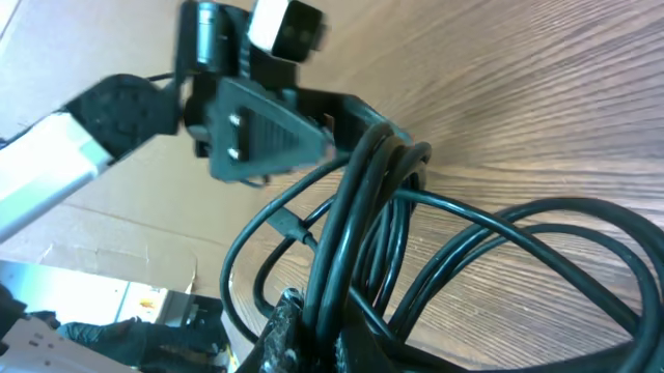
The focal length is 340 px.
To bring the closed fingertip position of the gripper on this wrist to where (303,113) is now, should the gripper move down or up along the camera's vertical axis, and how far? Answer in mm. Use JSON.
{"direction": "up", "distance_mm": 91}

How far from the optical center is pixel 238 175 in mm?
211

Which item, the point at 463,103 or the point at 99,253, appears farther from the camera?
the point at 99,253

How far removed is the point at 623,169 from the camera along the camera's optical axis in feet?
0.727

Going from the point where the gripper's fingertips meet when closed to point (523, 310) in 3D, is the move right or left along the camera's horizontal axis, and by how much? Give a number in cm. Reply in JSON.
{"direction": "right", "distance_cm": 14.4}

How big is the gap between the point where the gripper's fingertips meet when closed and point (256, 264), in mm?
764

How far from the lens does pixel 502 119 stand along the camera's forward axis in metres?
0.319

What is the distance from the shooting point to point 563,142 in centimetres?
26.1

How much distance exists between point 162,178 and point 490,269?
0.851m

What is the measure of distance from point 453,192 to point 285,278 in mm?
405

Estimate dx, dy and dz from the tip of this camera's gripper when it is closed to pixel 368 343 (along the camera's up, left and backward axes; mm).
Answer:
(4, -8, 30)

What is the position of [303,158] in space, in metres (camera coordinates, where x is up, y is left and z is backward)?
(0.015, 0.015, -0.189)

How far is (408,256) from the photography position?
372mm

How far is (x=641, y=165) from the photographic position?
213 mm

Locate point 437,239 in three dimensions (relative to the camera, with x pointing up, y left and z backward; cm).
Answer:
(-5.6, -11.0, -34.3)

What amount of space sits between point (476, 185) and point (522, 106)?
0.270 ft

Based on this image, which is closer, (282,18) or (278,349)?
(278,349)

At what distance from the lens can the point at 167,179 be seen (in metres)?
0.903

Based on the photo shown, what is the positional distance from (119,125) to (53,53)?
773 millimetres

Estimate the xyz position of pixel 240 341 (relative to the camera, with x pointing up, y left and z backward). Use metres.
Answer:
(-0.350, 0.199, -0.748)

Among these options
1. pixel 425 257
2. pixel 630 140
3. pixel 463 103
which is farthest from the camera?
pixel 463 103

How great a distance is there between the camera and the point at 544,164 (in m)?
0.270

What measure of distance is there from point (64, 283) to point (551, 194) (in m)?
3.520

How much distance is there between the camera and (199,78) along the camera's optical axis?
29.7 cm

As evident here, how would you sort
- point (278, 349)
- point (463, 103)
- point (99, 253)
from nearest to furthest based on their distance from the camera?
1. point (278, 349)
2. point (463, 103)
3. point (99, 253)

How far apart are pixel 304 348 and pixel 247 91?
16.5cm
